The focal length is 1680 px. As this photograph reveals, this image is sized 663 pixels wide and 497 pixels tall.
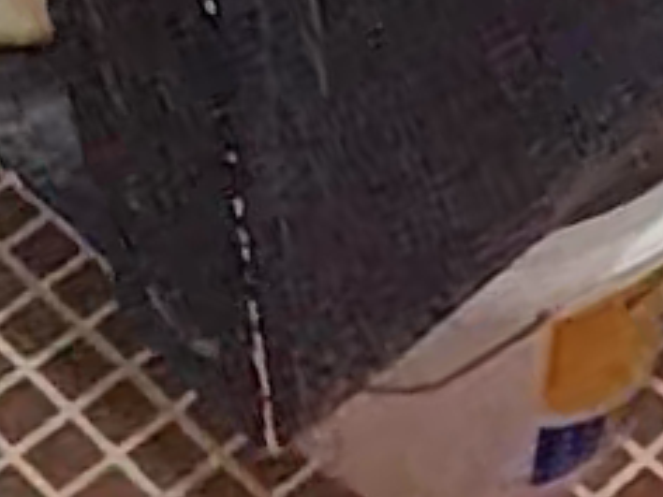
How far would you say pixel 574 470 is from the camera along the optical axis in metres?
0.93

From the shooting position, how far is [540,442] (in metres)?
0.92

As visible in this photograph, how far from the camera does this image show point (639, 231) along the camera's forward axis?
2.440ft

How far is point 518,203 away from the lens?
24.39 inches

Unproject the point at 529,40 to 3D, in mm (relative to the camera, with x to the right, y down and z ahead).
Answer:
(68, -71, 581)

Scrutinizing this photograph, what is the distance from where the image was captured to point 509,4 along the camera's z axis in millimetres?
571

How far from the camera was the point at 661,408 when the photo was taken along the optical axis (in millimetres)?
979

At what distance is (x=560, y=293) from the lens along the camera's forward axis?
73.4 cm

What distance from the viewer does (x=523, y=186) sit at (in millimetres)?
613

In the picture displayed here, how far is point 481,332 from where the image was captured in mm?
741
